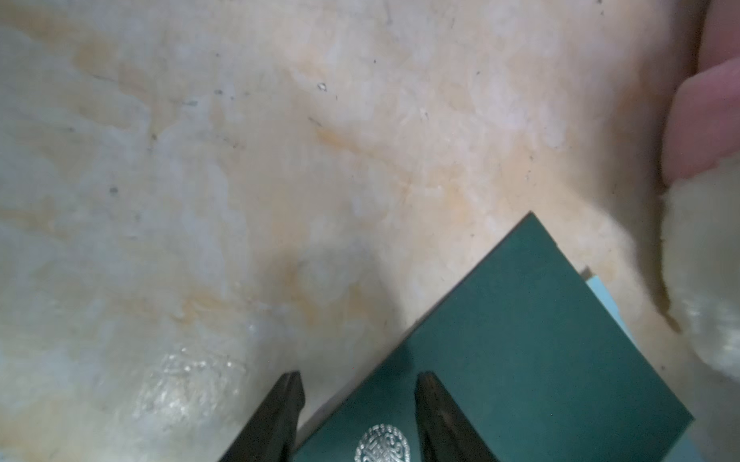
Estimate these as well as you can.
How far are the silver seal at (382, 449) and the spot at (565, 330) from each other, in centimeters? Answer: about 9.7 centimeters
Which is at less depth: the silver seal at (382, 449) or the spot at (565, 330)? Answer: the silver seal at (382, 449)
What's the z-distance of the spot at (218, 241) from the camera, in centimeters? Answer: about 8.9 centimeters
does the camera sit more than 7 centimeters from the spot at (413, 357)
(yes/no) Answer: yes
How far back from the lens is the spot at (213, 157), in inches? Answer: about 3.5 inches
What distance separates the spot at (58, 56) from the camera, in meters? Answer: about 0.078 meters
